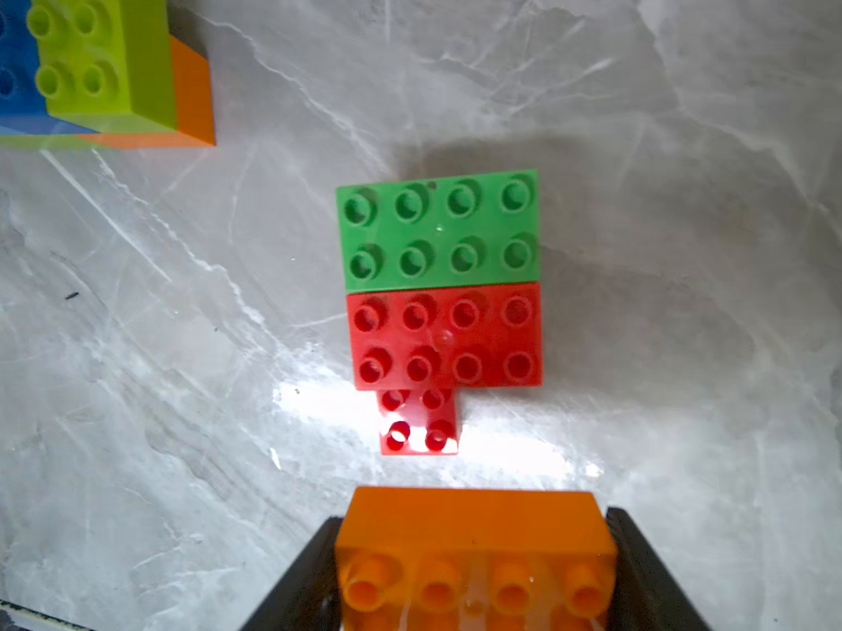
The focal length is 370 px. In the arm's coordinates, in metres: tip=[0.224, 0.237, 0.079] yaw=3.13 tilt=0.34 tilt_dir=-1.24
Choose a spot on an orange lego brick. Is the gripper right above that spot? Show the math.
Orange lego brick: at (493, 566)
Spot straight below the gripper: (454, 539)
Error right in the picture ≈ 0.010 m
Error up in the picture ≈ 0.003 m
Picture right, in the arm's axes = (cos(yaw), sin(yaw)) = (cos(3.13), sin(3.13)) = (-1.000, 0.012)
Picture up, in the arm's axes = (-sin(yaw), cos(yaw)) = (-0.012, -1.000)
Move = error right · picture right + error up · picture up = 0.010 · (-1.000, 0.012) + 0.003 · (-0.012, -1.000) = (-0.010, -0.003) m
Goal = tip + move = (0.224, 0.237) + (-0.010, -0.003) = (0.214, 0.234) m
Length of the move = √((-0.010)² + (-0.003)²) = 0.010 m
Lined up (within 0.02 m)? 0.010 < 0.02, so yes
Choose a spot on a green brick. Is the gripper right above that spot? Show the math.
Green brick: at (441, 232)
Spot straight below the gripper: (454, 539)
Error right in the picture ≈ -0.009 m
Error up in the picture ≈ 0.076 m
Picture right, in the arm's axes = (cos(yaw), sin(yaw)) = (cos(3.13), sin(3.13)) = (-1.000, 0.012)
Picture up, in the arm's axes = (-sin(yaw), cos(yaw)) = (-0.012, -1.000)
Move = error right · picture right + error up · picture up = -0.009 · (-1.000, 0.012) + 0.076 · (-0.012, -1.000) = (0.008, -0.076) m
Goal = tip + move = (0.224, 0.237) + (0.008, -0.076) = (0.232, 0.161) m
Length of the move = √(0.008² + (-0.076)²) = 0.076 m
Lined up (within 0.02 m)? 0.076 ≥ 0.02, so no
